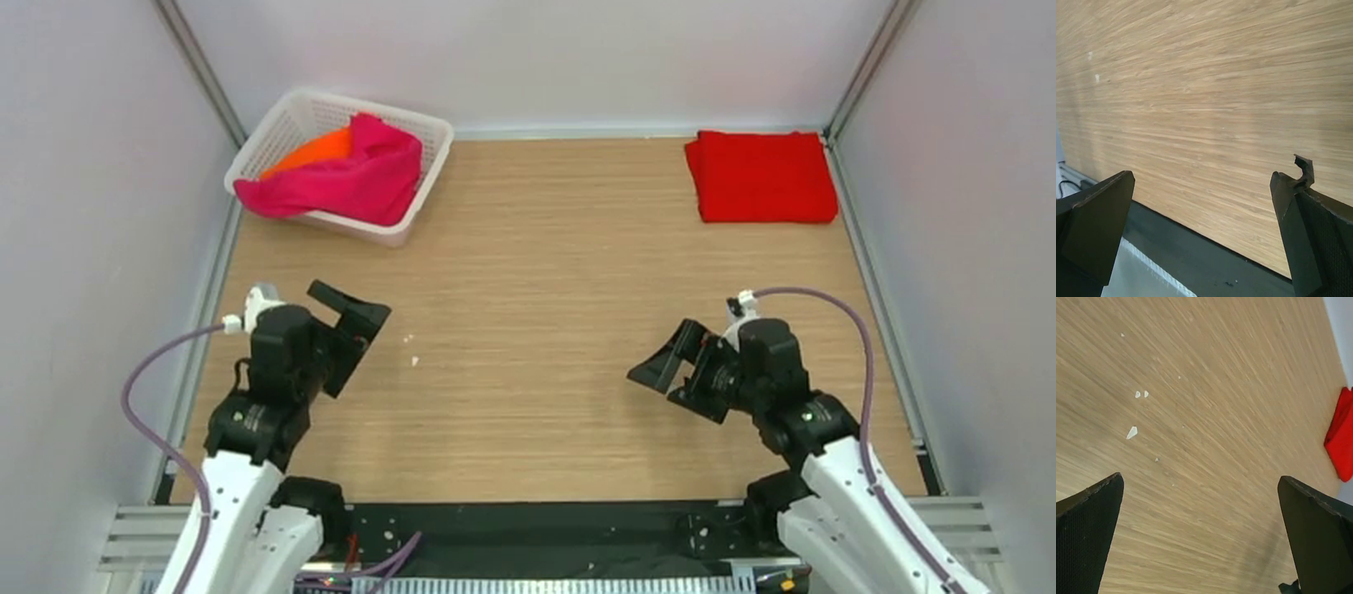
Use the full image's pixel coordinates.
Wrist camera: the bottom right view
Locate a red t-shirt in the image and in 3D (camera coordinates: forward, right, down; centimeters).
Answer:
(1345, 437), at (73.4, 40.4, -2.3)

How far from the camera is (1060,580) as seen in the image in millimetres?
85

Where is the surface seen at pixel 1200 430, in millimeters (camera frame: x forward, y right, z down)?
(353, -5, -20)

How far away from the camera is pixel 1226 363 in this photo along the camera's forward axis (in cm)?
37.1

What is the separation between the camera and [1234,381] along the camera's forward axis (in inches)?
15.35

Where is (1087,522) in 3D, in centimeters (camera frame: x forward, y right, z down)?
(10.5, -4.7, 3.1)

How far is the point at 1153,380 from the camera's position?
290mm

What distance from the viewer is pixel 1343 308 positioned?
22.98 inches

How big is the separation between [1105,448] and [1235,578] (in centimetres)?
35.5

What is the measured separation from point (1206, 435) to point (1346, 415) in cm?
52.0

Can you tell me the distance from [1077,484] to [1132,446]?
0.221ft

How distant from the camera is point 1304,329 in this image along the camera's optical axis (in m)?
0.52

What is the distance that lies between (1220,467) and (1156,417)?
0.457 feet

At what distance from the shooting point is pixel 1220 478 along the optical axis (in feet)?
1.30

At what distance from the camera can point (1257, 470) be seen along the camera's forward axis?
471 millimetres

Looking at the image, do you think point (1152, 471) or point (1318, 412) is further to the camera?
point (1318, 412)

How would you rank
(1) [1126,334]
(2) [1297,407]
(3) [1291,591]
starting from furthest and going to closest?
(2) [1297,407] > (3) [1291,591] > (1) [1126,334]

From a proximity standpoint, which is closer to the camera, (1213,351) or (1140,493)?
(1140,493)
